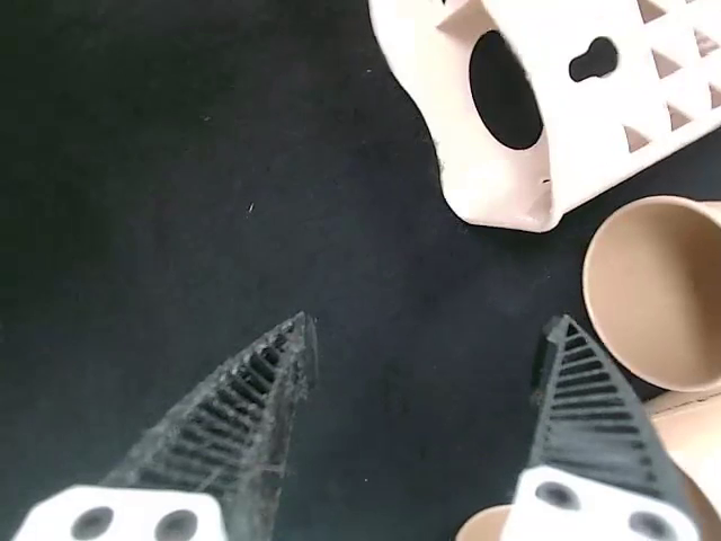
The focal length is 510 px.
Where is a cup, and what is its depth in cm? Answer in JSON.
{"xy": [651, 265], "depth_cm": 22.7}
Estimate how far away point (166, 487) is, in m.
0.08
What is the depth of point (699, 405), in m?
0.21
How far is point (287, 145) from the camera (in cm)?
19.4
